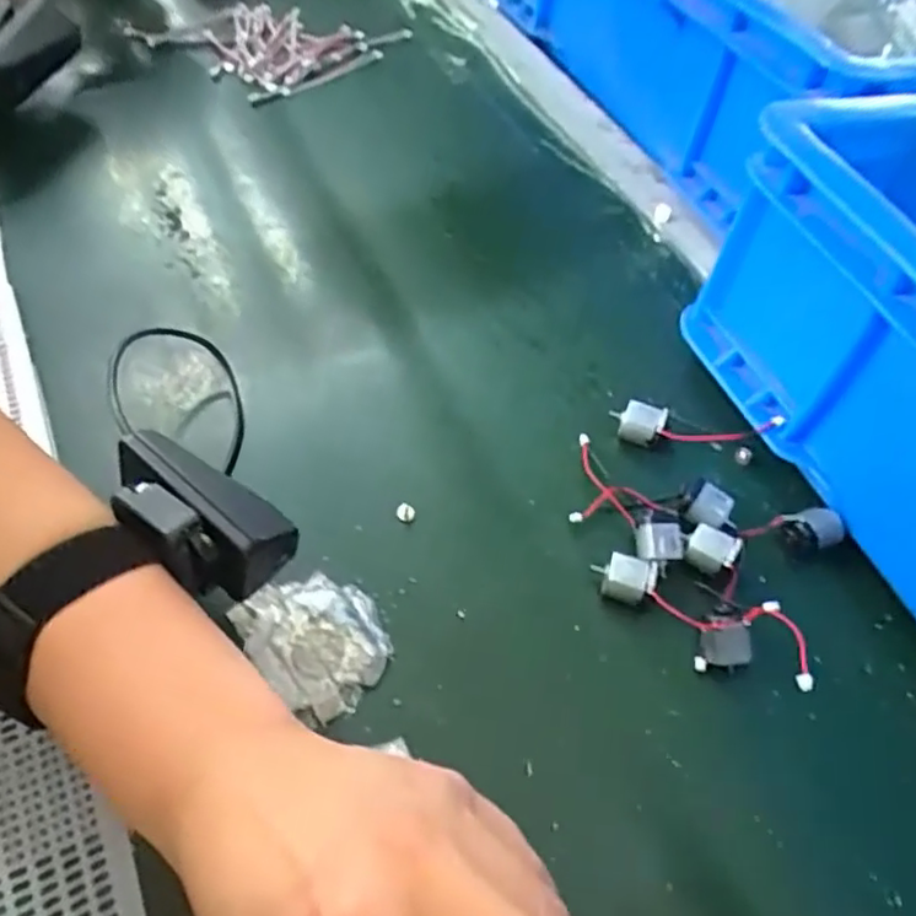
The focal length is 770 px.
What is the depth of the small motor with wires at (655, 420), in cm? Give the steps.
Endpoints: (609, 413), (769, 431)
Real size ≈ 7.8 cm
Size in the image = √((769 - 609)² + (431 - 413)²) = 161 px
Depth = focal length × real size / size in the image = 770 × 7.8 / 161 = 37.3 cm
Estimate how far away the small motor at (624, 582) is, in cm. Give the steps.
Endpoints: (590, 567), (657, 567)
Real size ≈ 2.9 cm
Size in the image = 657 - 590 = 67 px
Depth = focal length × real size / size in the image = 770 × 2.9 / 67 = 33.3 cm
